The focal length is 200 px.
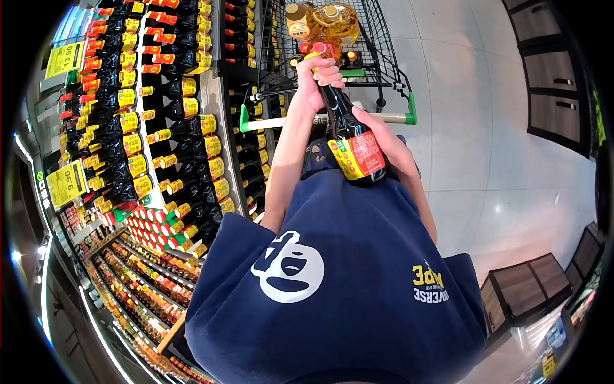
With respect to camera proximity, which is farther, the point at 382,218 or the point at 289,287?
the point at 382,218

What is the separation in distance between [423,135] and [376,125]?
1231 millimetres

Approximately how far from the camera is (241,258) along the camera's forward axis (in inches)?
10.26

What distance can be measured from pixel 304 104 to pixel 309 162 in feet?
0.506

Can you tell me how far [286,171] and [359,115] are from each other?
0.177m

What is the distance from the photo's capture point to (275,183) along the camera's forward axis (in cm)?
38.9

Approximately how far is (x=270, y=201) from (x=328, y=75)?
26.4 cm

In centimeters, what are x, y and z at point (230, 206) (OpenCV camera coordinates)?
(-33.2, 6.0, 75.3)

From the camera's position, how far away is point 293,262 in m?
0.225

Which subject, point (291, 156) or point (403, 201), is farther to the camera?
point (291, 156)

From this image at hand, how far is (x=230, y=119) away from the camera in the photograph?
69.6cm

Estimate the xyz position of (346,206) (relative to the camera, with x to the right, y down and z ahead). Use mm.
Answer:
(52, 22, 293)

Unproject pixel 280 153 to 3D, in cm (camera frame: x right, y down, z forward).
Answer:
(-6.2, -7.5, 38.3)

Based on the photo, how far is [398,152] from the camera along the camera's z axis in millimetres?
310

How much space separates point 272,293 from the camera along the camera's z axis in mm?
196

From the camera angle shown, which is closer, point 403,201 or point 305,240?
point 305,240

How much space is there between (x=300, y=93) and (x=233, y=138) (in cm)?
49.9

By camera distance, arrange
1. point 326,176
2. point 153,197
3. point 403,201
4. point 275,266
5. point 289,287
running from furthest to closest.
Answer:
point 153,197, point 326,176, point 403,201, point 275,266, point 289,287

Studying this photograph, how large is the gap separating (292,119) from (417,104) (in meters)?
1.255

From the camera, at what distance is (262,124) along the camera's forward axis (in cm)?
57.5

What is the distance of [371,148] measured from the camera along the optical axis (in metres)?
0.321

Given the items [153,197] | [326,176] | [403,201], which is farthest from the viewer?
[153,197]

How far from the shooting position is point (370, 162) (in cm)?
32.4
